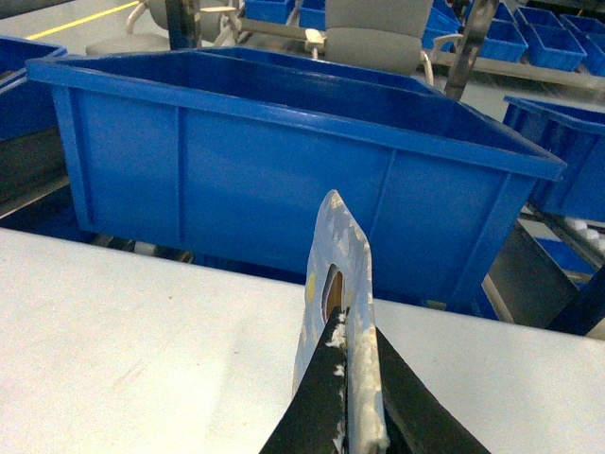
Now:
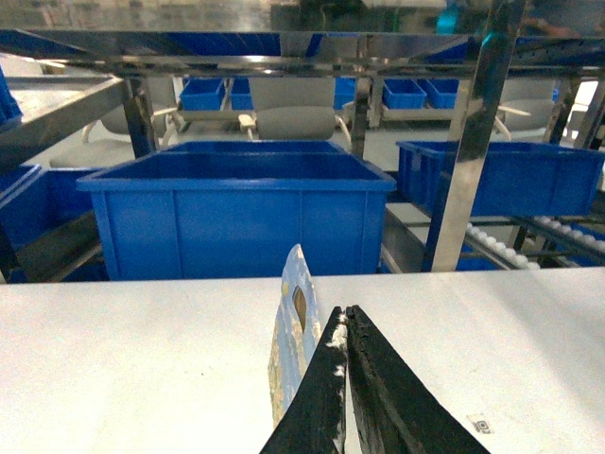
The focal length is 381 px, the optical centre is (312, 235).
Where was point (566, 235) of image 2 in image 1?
out of view
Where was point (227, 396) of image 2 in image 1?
out of view
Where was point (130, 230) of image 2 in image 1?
[109, 156]
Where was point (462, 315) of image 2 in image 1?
out of view
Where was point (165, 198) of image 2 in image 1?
[167, 116]
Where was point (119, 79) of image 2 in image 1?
out of view
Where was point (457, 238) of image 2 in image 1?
out of view
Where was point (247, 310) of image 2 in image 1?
[265, 342]
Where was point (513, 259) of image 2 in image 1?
out of view
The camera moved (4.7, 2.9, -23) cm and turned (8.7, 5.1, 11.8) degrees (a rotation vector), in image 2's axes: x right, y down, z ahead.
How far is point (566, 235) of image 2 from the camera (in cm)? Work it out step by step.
Match in image 1: out of view, so can't triangulate
Depth by eye ≈ 87.7 cm
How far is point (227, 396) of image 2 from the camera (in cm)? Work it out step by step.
Match in image 1: out of view, so can't triangulate
Depth by eye ≈ 37.5 cm
